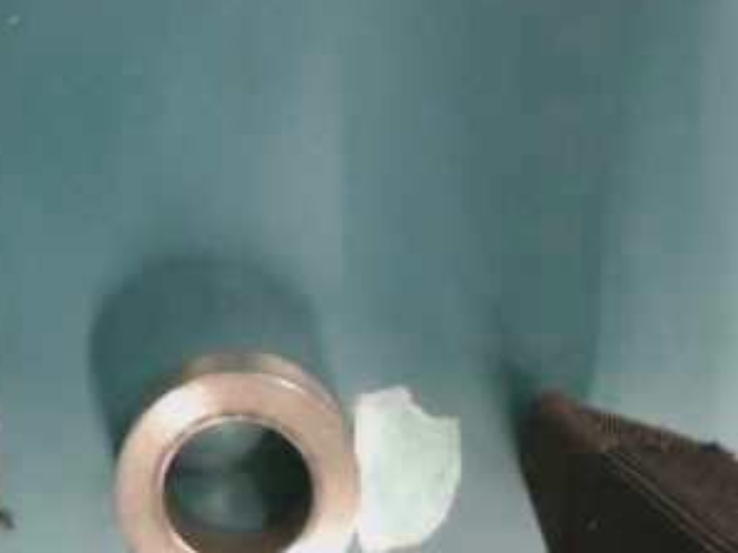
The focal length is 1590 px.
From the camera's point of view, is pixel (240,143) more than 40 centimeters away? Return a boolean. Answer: false
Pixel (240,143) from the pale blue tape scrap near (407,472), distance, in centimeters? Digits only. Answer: 3.9
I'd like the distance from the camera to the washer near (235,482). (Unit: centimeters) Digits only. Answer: 16.8
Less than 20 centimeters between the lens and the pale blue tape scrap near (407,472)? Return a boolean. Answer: true
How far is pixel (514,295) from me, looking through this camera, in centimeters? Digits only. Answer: 16.7
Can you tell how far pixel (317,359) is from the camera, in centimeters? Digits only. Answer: 16.7
